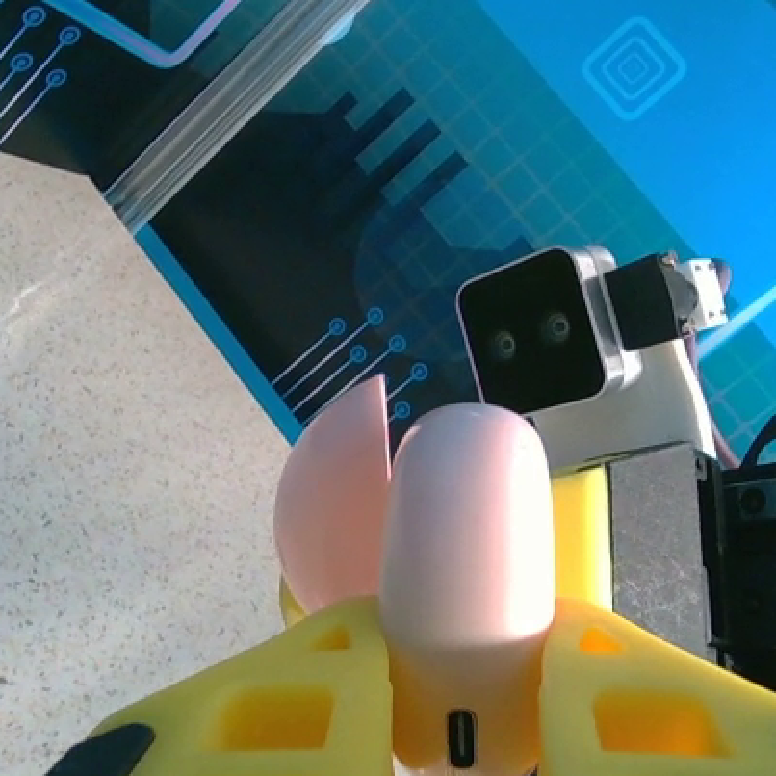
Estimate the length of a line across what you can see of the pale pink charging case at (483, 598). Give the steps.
True size ~ 1.9 cm
Endpoints: (378, 598), (555, 598)
Apparent size = 555 - 378 = 177 px
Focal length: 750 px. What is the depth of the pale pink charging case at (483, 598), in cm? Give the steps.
Distance from the camera = focal length * true size / apparent size = 750 * 1.9 / 177 = 8.1 cm
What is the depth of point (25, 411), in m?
0.46
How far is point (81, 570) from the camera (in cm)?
41.4
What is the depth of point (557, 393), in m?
0.20
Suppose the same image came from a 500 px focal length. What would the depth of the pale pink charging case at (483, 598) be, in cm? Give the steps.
Distance from the camera = focal length * true size / apparent size = 500 * 1.9 / 177 = 5.4 cm
